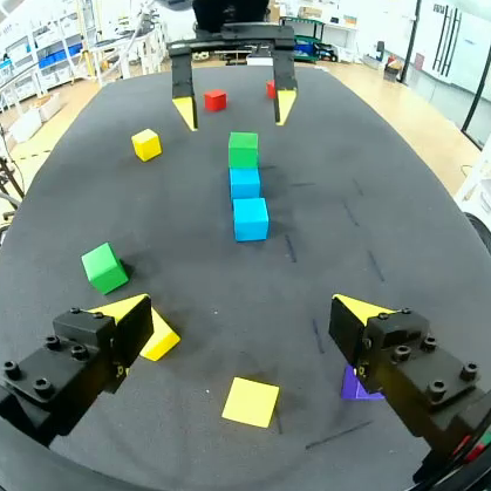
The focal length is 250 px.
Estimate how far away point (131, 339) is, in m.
0.078
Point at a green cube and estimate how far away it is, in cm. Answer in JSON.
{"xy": [106, 273], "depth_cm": 18.0}
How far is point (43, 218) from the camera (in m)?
0.246
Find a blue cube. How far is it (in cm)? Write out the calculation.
Position in the image: (251, 215)
Endpoints: (251, 198), (251, 240)
Size in the image = 240 − 198 = 42 px
Physical size ≈ 4.0 cm
Distance from the camera = focal length × physical size ÷ size in the image = 250 × 4.0 ÷ 42 = 23.8 cm
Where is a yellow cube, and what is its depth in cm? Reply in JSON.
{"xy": [251, 401], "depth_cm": 12.0}
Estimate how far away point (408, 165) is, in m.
0.346
